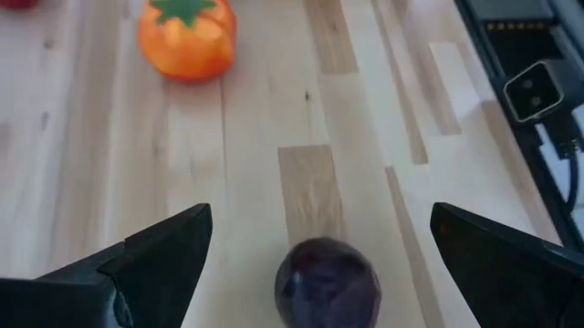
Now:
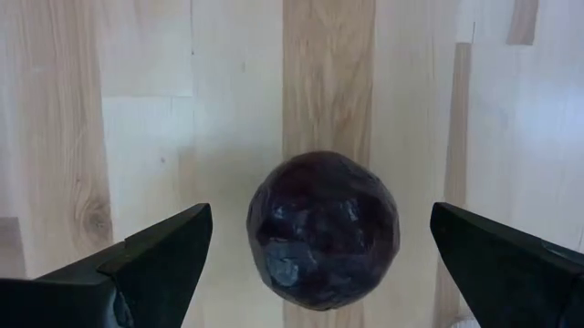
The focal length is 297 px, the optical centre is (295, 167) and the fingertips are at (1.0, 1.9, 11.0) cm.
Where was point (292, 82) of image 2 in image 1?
[290, 199]
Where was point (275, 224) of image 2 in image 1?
[295, 283]
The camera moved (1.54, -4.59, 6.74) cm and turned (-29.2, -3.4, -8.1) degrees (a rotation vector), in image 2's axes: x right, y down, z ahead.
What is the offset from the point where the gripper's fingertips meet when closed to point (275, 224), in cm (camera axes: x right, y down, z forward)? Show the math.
Same point in image 1: (295, 283)
Lens distortion: small
Corrected for the turn = (295, 283) rotated by (29.2, 3.4, 8.1) degrees = (308, 127)
Shift in y = 127 - 224 = -97 px
Pixels from centre = 127 - 167 = -40 px
Depth = (focal length * move down - pixels from centre * move ahead) / shift = (297 * (-4.59) - (-40) * 6.74) / (-97) = (-1363.23 - (-269.6)) / (-97) = -1093.63 / (-97) = 11.3 cm
Right of the camera = (x - centre x) * depth / focal length = (275 - 295) * 11.3 / 297 = -0.8 cm
Down from the camera = (y - centre y) * depth / focal length = (224 - 167) * 11.3 / 297 = 2.2 cm
From the fingertips = (right, down, depth) - fingertips = (-0.8, 2.2, 11.3) - (1.0, 1.9, 11.0) = (-1.8, 0.3, 0.3) cm
Between the fingers? yes
